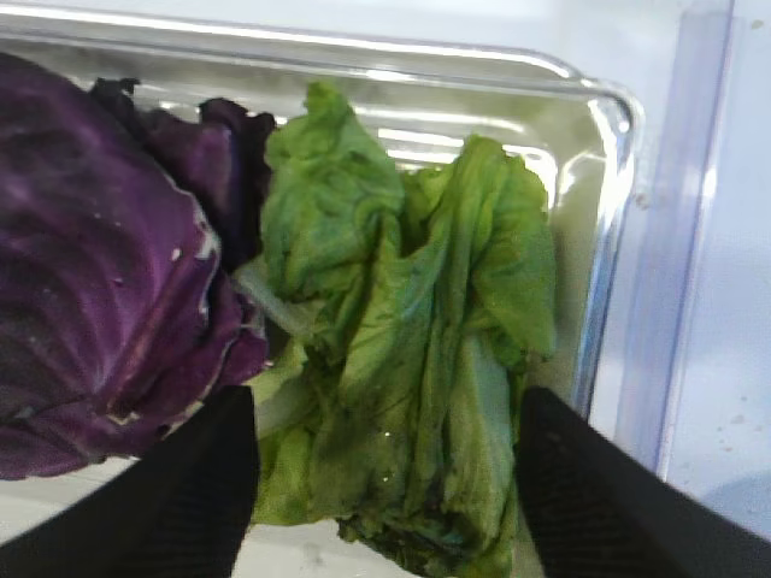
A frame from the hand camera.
### wrist cam: the purple cabbage at (127,324) above or below the jaws' center line, how far
The purple cabbage at (127,324) is 0.8 centimetres up.

### How far ahead of your fingertips is the purple cabbage at (127,324), counting only the way the gripper faces?
That'd be 3.3 centimetres.

### Is the purple cabbage at (127,324) located at the right of the gripper, in this picture? (yes/no)
no

